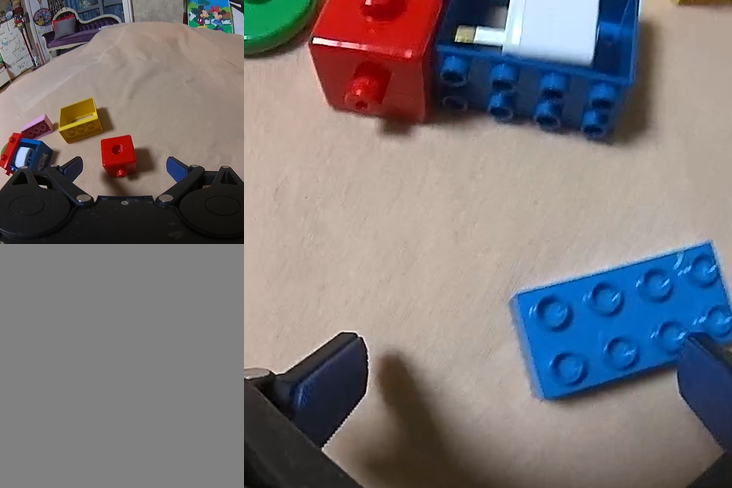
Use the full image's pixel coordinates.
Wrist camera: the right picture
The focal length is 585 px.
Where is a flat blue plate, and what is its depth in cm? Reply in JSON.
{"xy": [622, 313], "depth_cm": 17.2}
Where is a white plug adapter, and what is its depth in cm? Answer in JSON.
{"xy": [552, 13], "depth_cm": 17.7}
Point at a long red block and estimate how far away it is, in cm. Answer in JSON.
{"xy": [385, 8], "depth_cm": 16.4}
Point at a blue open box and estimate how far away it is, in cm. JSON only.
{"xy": [525, 85], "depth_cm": 18.2}
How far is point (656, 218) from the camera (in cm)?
19.3
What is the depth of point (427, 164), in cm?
18.9
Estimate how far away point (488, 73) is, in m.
0.179
